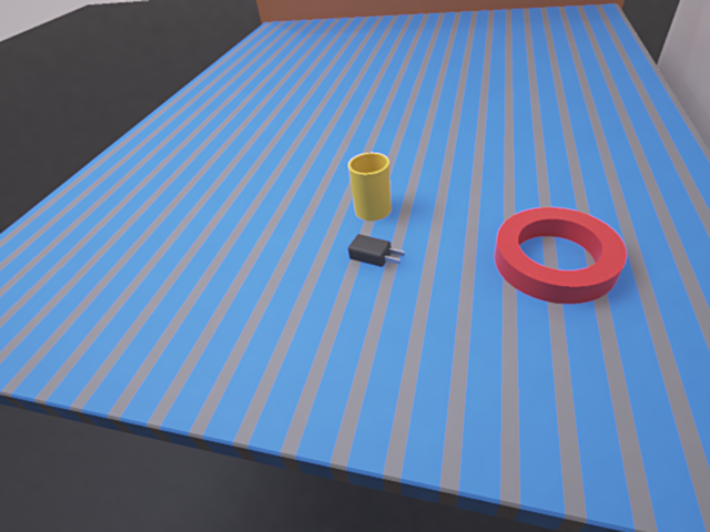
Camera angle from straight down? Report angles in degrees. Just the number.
46

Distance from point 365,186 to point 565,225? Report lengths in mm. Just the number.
214

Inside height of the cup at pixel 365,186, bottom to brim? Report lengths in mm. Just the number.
57

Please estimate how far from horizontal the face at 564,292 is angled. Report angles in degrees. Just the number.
89

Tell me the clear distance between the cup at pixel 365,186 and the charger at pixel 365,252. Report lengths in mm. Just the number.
43

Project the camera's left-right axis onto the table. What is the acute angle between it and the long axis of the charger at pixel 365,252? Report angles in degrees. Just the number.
26

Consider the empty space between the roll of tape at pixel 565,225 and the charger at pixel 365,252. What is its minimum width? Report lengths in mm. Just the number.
92

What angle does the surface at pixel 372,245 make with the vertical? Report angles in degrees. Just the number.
89

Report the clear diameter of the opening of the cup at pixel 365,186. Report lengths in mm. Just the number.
42

